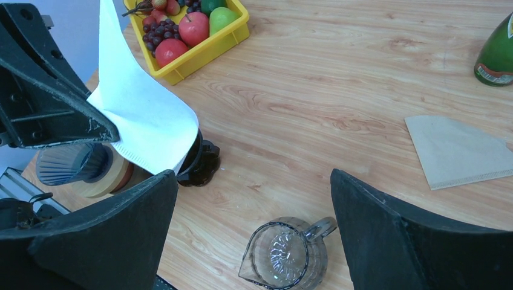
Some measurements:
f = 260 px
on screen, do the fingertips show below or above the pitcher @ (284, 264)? above
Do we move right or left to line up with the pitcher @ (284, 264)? right
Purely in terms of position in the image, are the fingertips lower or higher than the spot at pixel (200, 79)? lower
